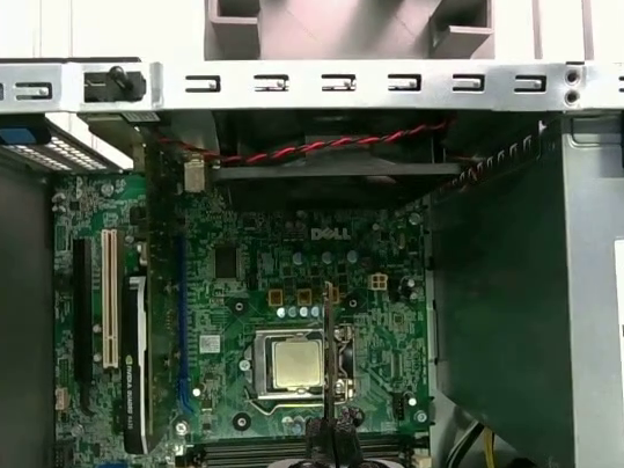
How far does the processor socket at x=294, y=365 lie from the point of view of this shot? In centimetres, please.
29.1 cm.
Estimate how far from the lens the grey power supply at x=547, y=321 is. In centimetres, please.
18.2 cm.
Let me check the distance from the surface at x=120, y=240 to the grey power supply at x=547, y=321. In centimetres, please.
24.0 cm.
how much deeper in the frame is the surface at x=459, y=24 than the surface at x=345, y=77
In centimetres, please.
17.3 cm.
By what amount is the surface at x=500, y=256 deeper than the surface at x=431, y=124? In centimetres, please.
5.6 cm.
Camera-wise, the surface at x=85, y=0 or the surface at x=232, y=126, which is closer?
The surface at x=232, y=126.
